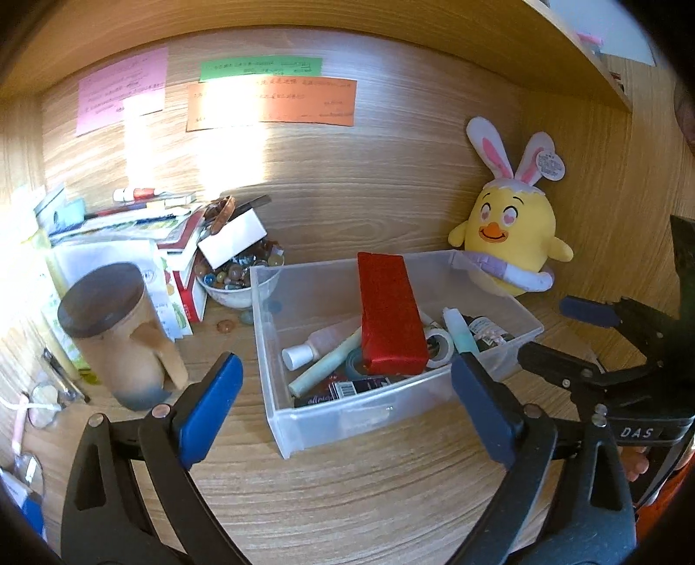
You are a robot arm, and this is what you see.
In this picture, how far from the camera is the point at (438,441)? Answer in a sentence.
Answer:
In camera coordinates, the point at (438,441) has a depth of 193 mm.
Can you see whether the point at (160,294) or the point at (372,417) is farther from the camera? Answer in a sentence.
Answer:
Looking at the point at (160,294) and the point at (372,417), the one further back is the point at (160,294).
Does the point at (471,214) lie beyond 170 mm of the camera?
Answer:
yes
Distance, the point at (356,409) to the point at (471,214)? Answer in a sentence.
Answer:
The direct distance between the point at (356,409) and the point at (471,214) works out to 360 mm.
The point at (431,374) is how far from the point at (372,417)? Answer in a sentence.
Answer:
The vector from the point at (372,417) to the point at (431,374) has a length of 53 mm.
